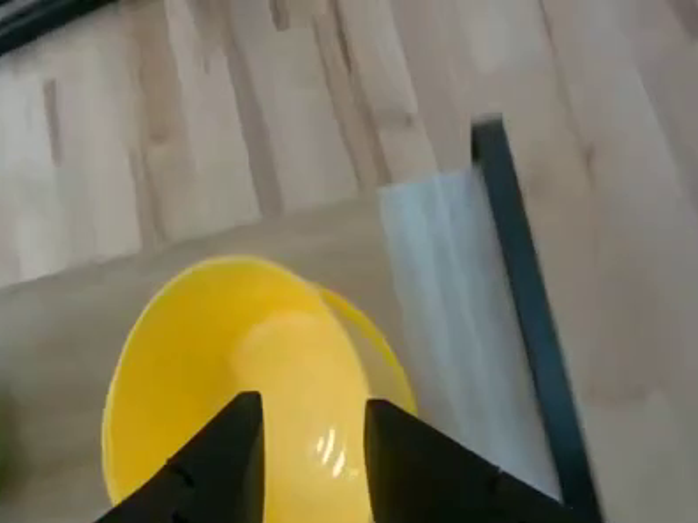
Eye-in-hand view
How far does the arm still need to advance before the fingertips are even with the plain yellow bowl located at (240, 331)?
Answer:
roughly 129 mm
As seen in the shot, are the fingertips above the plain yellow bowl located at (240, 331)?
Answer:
no
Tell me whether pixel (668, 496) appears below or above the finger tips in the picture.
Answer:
below
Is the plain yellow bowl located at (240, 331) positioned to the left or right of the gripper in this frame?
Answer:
left
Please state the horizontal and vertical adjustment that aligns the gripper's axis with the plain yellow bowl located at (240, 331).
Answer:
left 22 mm; down 31 mm
